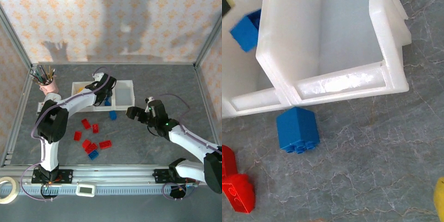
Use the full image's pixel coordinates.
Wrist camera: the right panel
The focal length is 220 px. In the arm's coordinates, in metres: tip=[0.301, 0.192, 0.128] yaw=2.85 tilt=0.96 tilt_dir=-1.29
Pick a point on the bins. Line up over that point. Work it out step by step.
Bins: at (340, 84)
Spot straight below the gripper: (409, 181)
Error right in the picture ≈ -0.037 m
Error up in the picture ≈ 0.083 m
Picture right, in the arm's axes = (cos(yaw), sin(yaw)) = (cos(2.85), sin(2.85)) = (-0.958, 0.287)
Picture up, in the arm's axes = (-sin(yaw), cos(yaw)) = (-0.287, -0.958)
Move = error right * picture right + error up * picture up = -0.037 * (-0.958, 0.287) + 0.083 * (-0.287, -0.958) = (0.012, -0.090) m
Target = tip + move = (0.301, 0.192) + (0.012, -0.090) = (0.313, 0.102) m
Length of the move = sqrt(0.012^2 + (-0.090)^2) = 0.091 m
Lined up already (within 0.02 m)? 0.091 >= 0.02, so no
